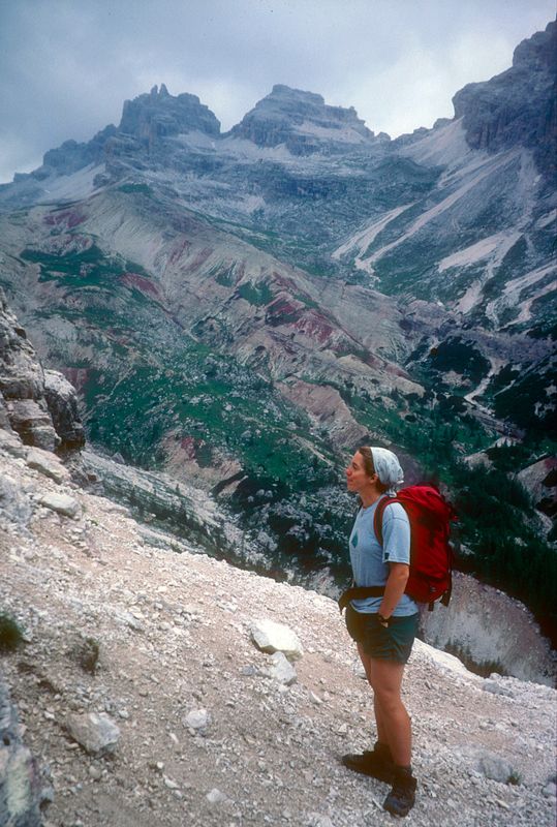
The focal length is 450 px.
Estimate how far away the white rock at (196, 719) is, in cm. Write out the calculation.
Edge pixels: (183, 719), (210, 719)
Real size ≈ 23.5 cm
Size in pixels = 210 - 183 = 27 px
Distance = focal length × real size / size in pixels = 450 × 23.5 / 27 = 391.7 cm
